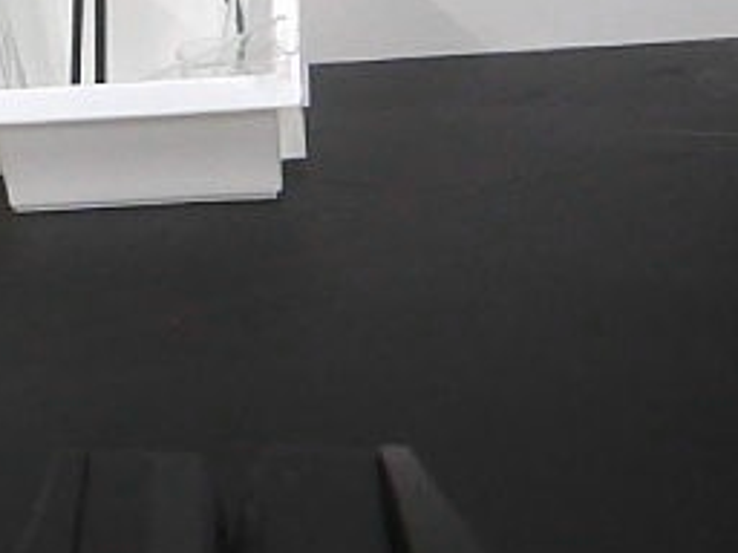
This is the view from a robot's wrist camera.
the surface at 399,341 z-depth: 531 millimetres
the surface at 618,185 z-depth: 658 millimetres
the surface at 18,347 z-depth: 532 millimetres
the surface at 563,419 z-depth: 481 millimetres
